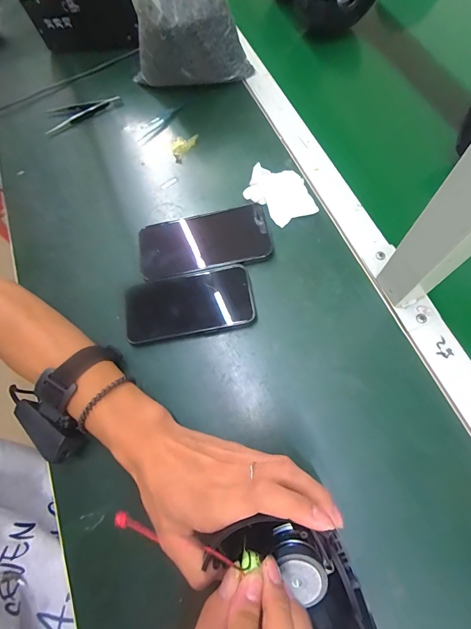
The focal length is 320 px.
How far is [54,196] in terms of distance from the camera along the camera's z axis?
0.46 m

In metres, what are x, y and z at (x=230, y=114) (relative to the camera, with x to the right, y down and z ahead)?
(-0.007, -0.291, 0.467)

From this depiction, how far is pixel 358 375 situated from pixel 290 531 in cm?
15.5

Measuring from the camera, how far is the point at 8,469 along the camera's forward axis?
33.0 cm

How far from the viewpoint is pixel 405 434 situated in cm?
30.4

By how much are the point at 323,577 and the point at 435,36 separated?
4.860 ft

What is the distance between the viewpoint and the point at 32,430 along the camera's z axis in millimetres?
307

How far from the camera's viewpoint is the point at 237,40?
1.455ft

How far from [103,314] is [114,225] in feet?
0.42

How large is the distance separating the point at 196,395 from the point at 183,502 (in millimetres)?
115

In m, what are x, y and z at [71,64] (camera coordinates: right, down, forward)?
(-0.289, -0.439, 0.561)

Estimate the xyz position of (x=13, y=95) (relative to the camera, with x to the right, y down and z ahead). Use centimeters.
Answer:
(-38.0, -37.4, 54.6)

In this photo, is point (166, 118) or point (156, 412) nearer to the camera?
point (156, 412)

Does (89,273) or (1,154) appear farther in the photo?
(1,154)

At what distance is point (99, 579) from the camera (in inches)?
11.32

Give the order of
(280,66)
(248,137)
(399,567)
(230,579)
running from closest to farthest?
(230,579)
(399,567)
(248,137)
(280,66)

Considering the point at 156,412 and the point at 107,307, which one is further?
the point at 107,307

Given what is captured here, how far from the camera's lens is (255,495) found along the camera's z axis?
8.28 inches

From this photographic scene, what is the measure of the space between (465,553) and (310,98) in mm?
751

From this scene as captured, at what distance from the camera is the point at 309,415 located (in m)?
0.33

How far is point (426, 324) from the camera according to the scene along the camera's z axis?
0.34m

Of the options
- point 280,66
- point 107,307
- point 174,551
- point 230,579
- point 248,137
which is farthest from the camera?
point 280,66

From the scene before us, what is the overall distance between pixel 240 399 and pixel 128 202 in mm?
304
